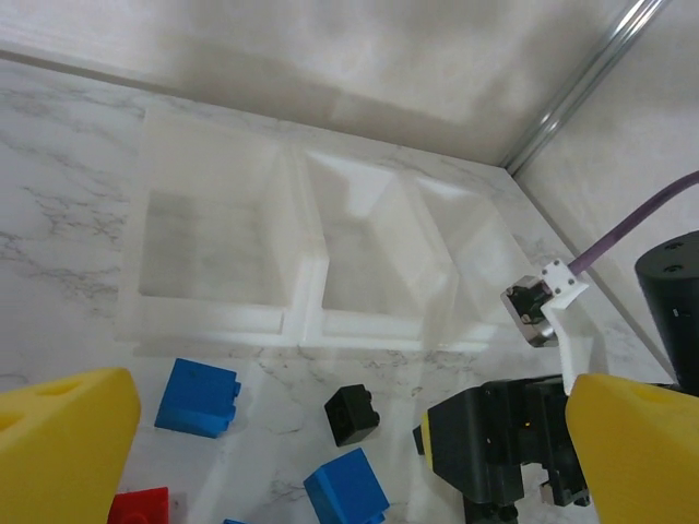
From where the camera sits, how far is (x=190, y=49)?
0.489 metres

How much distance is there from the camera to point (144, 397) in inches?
10.55

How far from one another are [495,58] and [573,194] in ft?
0.898

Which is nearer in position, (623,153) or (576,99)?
(623,153)

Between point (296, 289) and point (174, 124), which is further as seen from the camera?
point (174, 124)

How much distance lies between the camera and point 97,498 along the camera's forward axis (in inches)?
3.19

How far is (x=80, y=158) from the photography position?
0.374m

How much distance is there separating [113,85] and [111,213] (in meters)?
0.200

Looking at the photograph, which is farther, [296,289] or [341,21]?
[341,21]

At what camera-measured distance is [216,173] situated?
0.383 metres

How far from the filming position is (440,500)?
30.6 centimetres

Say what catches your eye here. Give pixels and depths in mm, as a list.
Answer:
- blue brick (198, 397): 251 mm

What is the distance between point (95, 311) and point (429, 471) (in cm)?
26.6

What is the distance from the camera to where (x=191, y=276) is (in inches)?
13.40

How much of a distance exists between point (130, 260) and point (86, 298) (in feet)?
0.230

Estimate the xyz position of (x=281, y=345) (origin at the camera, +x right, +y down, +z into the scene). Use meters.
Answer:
(-0.048, 0.061, 0.305)

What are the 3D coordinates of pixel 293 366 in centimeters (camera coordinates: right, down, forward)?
(-4.2, 8.2, 32.9)

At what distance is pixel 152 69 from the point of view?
49.2 cm
